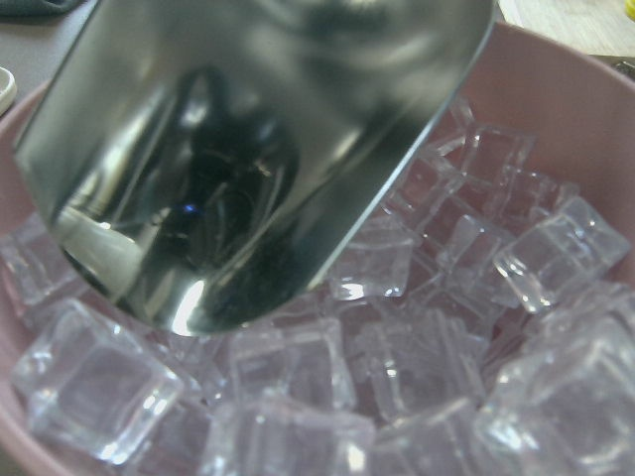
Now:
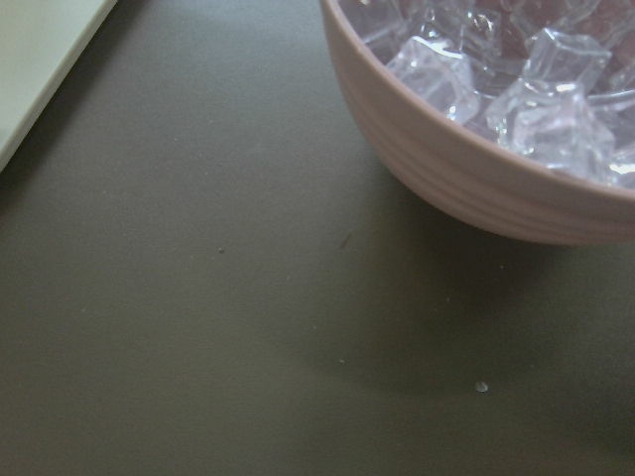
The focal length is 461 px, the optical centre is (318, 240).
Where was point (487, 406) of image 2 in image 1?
out of view
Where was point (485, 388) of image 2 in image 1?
out of view
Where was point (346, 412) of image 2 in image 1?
out of view
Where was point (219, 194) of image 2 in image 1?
out of view
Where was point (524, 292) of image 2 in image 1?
out of view
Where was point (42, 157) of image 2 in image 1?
out of view
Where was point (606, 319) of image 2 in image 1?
out of view
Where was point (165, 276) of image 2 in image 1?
out of view
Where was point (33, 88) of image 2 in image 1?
out of view
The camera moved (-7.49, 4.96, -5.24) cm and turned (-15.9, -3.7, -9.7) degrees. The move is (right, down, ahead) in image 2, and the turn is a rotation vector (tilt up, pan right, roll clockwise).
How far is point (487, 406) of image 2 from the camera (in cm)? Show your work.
Match in image 1: out of view, so can't triangulate
Depth ≈ 18.8 cm
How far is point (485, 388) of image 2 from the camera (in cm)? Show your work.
Match in image 1: out of view, so can't triangulate
Depth ≈ 19.1 cm
